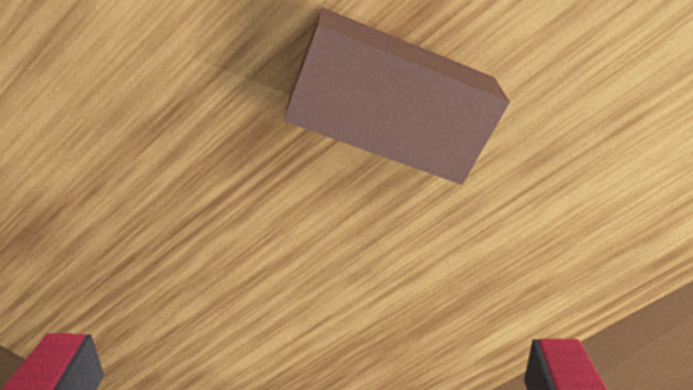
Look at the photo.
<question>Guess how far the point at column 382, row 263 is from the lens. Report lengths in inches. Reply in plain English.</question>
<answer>It's 11.0 inches away.</answer>
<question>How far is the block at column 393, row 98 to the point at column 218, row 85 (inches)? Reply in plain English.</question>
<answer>About 2.9 inches.</answer>
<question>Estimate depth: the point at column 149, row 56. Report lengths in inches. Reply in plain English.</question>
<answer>It's 8.9 inches away.</answer>
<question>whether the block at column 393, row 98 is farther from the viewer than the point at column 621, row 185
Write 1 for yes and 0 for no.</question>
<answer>0</answer>
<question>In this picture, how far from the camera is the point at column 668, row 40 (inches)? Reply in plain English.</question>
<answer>Around 8.7 inches.</answer>
